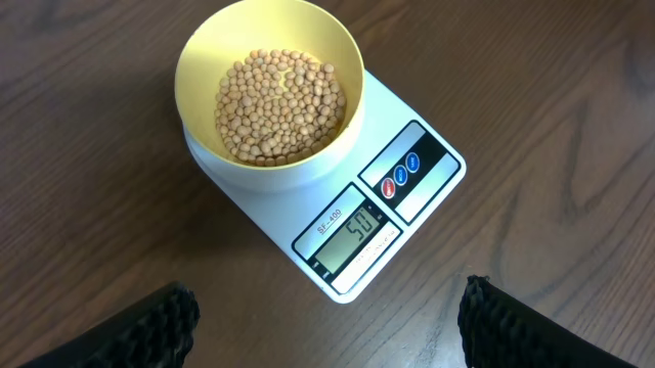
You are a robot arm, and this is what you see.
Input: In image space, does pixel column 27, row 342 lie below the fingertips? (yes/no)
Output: Yes
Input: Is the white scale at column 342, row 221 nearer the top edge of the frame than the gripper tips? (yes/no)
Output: Yes
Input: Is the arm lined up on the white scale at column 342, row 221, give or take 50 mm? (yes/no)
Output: No
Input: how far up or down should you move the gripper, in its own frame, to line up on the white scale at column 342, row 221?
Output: Down 64 mm
